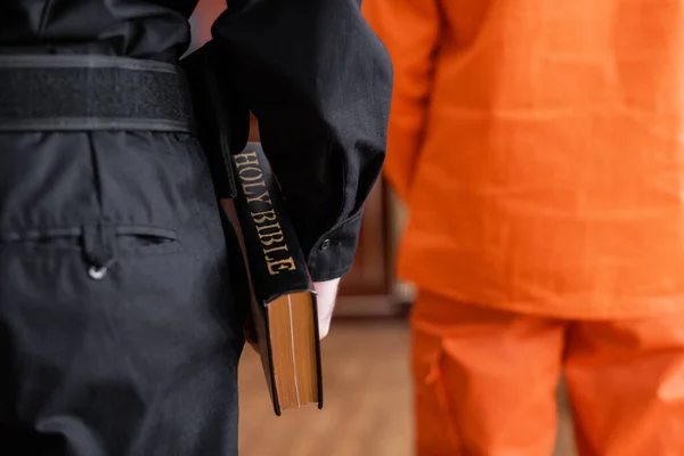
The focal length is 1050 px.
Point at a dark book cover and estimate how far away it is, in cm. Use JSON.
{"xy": [270, 252], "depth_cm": 83.0}
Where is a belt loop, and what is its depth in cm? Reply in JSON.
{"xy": [99, 249], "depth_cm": 74.9}
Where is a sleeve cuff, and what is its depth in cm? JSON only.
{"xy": [335, 251], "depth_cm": 91.0}
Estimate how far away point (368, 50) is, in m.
0.821
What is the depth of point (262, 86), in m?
0.816
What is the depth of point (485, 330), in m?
1.208
